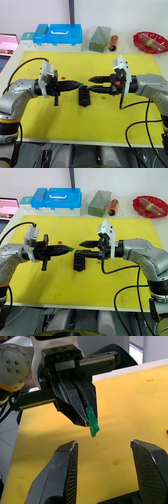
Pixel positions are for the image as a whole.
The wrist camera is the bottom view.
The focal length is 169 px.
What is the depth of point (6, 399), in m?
0.288
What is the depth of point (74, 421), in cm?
13.9
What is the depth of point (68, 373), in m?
0.165
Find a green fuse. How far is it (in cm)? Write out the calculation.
Pixel: (93, 423)
Edge pixels: (89, 406), (96, 435)
Apparent size = sqrt((96 - 89)**2 + (435 - 406)**2) = 30 px
Actual size ~ 2.3 cm
Distance = focal length * actual size / apparent size = 169 * 2.3 / 30 = 13.0 cm
